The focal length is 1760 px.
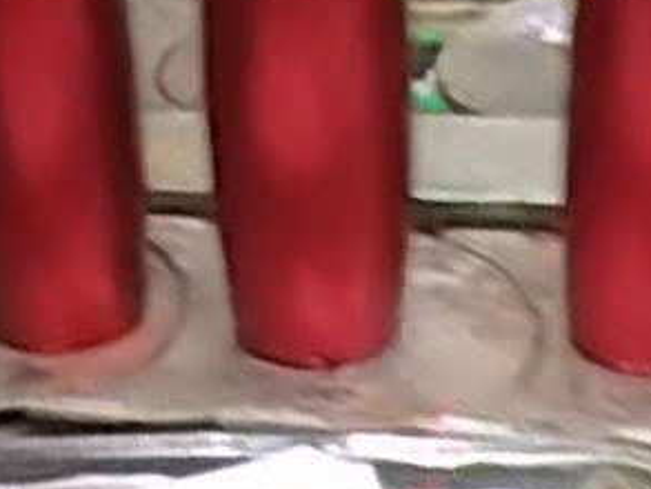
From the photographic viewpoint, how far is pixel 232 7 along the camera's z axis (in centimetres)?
68.3

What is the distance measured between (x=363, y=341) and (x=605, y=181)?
0.12 meters

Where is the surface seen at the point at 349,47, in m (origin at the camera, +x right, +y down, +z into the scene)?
(0.009, -0.077, 0.698)

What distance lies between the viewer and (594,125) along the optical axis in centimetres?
68.9

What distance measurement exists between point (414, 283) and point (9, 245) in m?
0.18

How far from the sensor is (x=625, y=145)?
2.246 feet

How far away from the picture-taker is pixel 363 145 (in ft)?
2.35

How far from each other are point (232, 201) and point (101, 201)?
0.06 metres

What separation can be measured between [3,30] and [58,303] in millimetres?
122

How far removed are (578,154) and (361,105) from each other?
0.09m

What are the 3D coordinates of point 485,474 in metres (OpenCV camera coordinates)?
(0.055, 0.079, 0.611)

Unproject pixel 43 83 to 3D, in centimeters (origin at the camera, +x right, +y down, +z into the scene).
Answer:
(-11.4, -6.5, 70.7)

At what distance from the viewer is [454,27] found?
3.413 ft

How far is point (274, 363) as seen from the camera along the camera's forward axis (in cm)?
72.9

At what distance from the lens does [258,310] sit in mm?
728

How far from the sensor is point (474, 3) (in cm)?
106.0

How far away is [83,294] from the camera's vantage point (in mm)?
748
